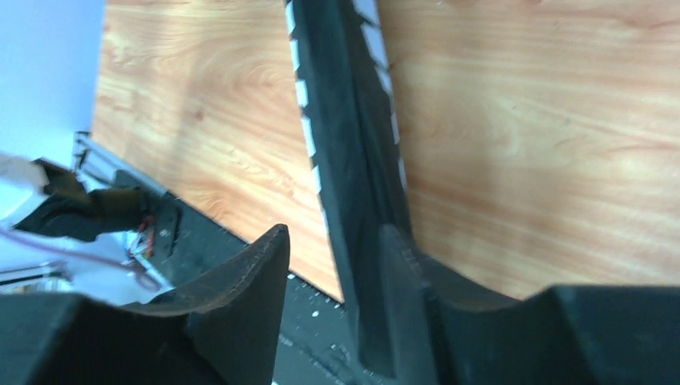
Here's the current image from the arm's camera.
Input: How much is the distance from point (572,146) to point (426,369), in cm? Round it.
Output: 19 cm
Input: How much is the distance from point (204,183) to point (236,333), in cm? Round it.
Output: 39 cm
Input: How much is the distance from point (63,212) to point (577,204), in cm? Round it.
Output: 50 cm
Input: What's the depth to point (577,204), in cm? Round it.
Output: 21 cm
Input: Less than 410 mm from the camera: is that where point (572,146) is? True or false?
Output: true
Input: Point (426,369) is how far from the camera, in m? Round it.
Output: 0.07 m
